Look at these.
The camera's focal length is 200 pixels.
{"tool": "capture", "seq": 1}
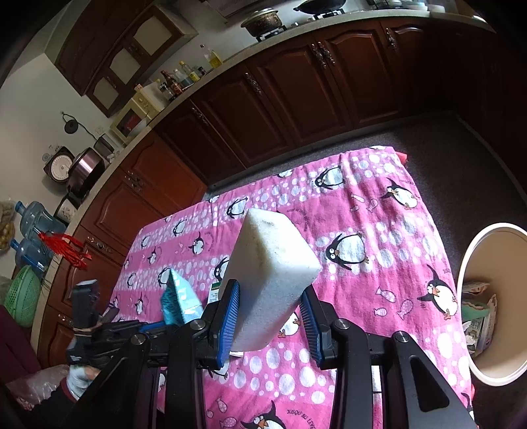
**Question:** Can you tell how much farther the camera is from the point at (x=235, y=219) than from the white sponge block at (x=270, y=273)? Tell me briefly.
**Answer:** Estimated 29.2 cm.

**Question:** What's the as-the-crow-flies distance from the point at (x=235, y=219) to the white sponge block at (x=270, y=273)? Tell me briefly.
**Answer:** Best guess: 30.2 cm.

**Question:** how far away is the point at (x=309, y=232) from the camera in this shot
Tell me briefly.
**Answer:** Approximately 28.2 cm.

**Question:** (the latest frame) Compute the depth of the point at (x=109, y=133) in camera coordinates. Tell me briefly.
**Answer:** 127.3 cm or so.

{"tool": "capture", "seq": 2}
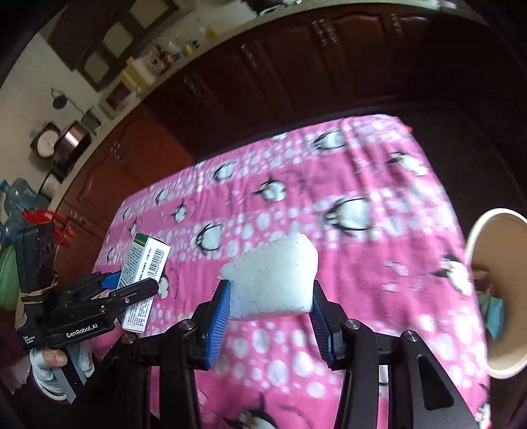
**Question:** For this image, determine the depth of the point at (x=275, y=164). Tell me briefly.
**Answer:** That's 30.0 cm.

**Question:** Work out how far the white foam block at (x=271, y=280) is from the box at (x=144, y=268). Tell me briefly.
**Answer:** The distance is about 15.0 cm.

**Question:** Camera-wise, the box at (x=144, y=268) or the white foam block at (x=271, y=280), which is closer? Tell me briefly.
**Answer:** The white foam block is the nearer one.

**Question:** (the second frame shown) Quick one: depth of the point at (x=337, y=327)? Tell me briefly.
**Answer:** 7.4 cm or so.

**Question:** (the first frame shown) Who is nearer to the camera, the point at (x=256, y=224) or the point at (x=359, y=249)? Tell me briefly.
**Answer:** Pretty sure it's the point at (x=256, y=224).

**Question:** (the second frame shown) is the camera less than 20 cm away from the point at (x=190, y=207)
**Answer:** no

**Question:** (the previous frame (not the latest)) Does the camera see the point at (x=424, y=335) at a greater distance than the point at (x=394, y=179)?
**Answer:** no

